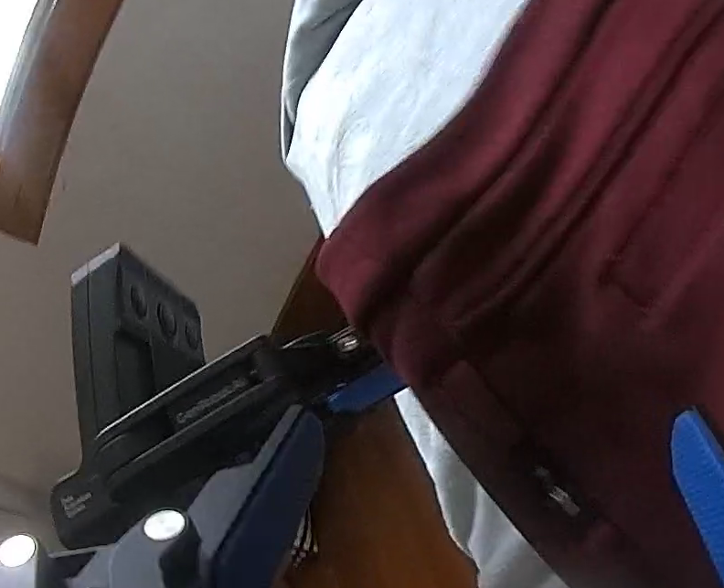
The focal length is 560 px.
[request] closer to camera: the point at (715,308) or the point at (396,317)?
[reply] the point at (715,308)
[request] What's the camera depth reading for the point at (214,388)?
[reply] 18.4 cm
[request] Which of the two, the point at (711,93) or the point at (561,104), is further from the camera?
[reply] the point at (561,104)
[request] Depth estimate for the point at (495,437), please.
[reply] 17.8 cm
[request] distance from camera to the point at (214,278)?
[reply] 139.2 cm
